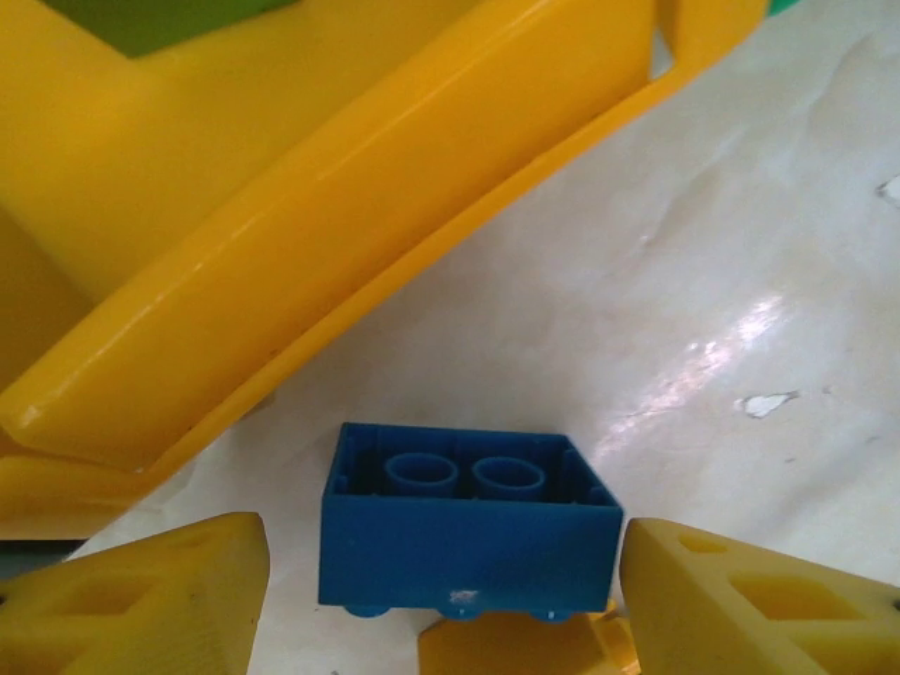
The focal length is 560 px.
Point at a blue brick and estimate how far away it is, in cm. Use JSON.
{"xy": [471, 528], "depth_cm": 8.5}
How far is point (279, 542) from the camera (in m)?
0.119
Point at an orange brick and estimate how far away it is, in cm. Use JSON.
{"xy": [513, 651], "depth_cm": 10.4}
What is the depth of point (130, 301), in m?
0.061
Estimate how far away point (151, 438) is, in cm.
7.3
